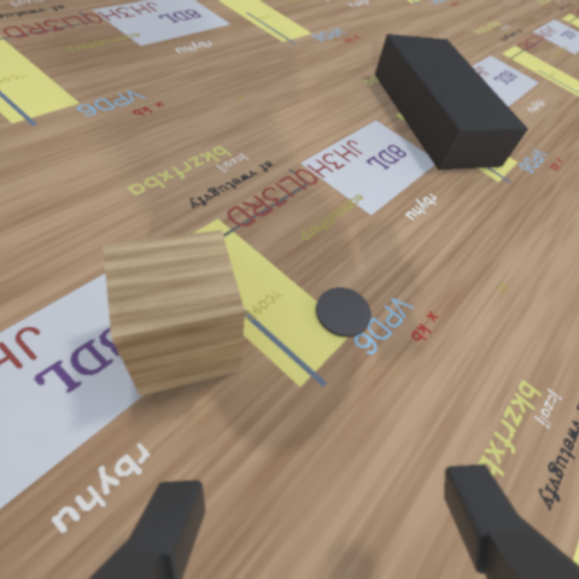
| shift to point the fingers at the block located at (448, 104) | Right 80 millimeters and up 128 millimeters. |
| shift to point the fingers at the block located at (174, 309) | Left 42 millimeters and up 40 millimeters. |
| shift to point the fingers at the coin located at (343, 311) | Right 10 millimeters and up 23 millimeters. |
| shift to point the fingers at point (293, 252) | Left 12 millimeters and up 46 millimeters. |
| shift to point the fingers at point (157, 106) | Left 93 millimeters and up 124 millimeters. |
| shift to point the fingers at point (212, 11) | Left 80 millimeters and up 216 millimeters. |
